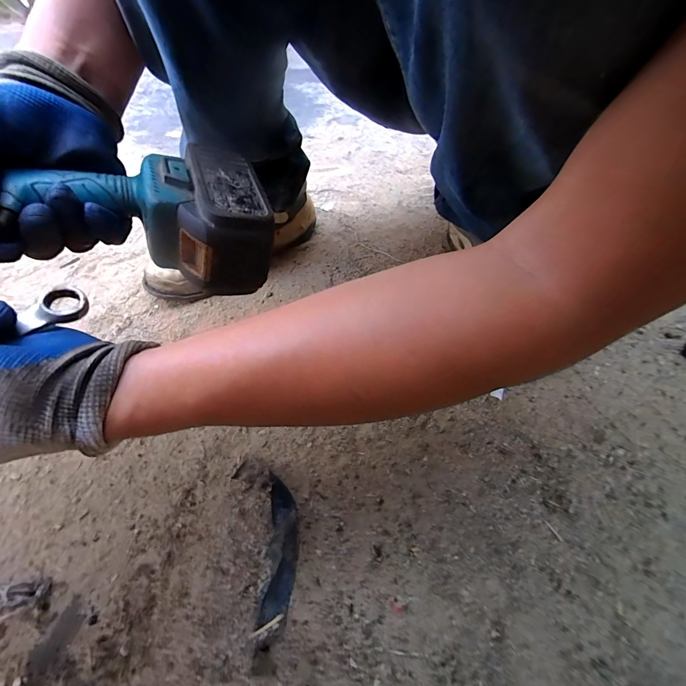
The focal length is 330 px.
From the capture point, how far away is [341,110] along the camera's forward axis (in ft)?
3.232

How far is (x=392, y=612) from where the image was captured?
0.200 meters

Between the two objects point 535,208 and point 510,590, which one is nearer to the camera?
point 535,208

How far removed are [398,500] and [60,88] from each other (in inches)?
14.67

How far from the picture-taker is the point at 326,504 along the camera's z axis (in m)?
0.247

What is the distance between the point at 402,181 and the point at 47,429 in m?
0.677

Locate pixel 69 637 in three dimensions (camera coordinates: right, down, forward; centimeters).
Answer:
(-16.9, 18.3, 20.3)

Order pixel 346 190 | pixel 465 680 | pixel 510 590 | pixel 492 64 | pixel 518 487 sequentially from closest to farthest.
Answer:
pixel 492 64 → pixel 465 680 → pixel 510 590 → pixel 518 487 → pixel 346 190

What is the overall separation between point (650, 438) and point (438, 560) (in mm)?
207

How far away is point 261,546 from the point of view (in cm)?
23.1

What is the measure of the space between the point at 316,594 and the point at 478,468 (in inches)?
5.75

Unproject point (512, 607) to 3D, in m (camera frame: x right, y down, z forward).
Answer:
(0.102, 0.160, 0.199)

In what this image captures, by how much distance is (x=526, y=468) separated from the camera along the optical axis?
25.4 centimetres

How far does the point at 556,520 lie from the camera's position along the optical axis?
0.228 meters

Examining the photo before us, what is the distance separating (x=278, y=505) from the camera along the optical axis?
9.63 inches

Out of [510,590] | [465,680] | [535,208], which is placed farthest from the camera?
[510,590]

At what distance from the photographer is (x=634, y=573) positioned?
20.7 cm

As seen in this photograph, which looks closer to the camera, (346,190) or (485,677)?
(485,677)

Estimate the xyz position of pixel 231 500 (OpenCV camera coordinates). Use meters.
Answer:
(-0.086, 0.122, 0.255)

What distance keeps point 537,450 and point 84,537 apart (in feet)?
1.156

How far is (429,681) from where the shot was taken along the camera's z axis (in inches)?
7.07

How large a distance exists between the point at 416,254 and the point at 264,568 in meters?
0.413

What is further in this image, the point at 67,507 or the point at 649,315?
the point at 67,507
